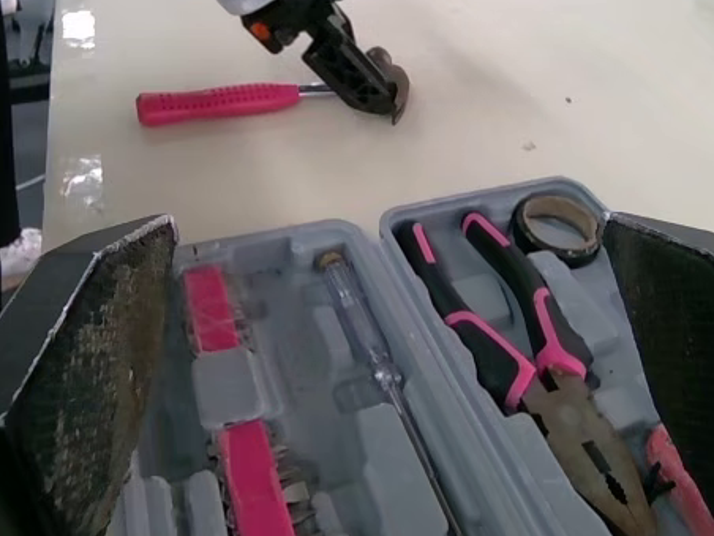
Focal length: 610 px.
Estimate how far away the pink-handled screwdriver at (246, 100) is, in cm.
39.2
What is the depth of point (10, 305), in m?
0.065
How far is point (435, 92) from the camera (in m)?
0.421
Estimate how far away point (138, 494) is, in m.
0.193
